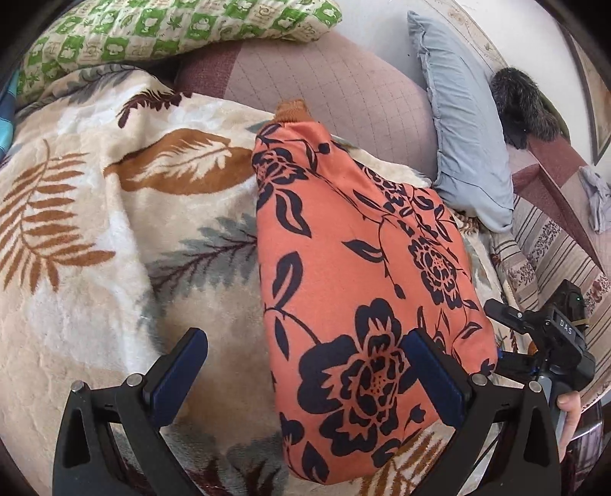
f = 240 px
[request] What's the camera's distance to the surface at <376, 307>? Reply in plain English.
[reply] It's about 11 cm away.
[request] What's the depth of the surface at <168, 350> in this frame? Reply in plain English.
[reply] Looks like 11 cm.
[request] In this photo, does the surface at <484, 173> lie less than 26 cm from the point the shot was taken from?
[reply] No
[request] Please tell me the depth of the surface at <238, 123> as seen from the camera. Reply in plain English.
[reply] Maybe 26 cm.
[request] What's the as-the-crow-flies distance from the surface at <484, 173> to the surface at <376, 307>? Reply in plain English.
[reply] 45 cm or so.
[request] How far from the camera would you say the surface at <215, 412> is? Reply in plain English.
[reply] Looks like 10 cm.
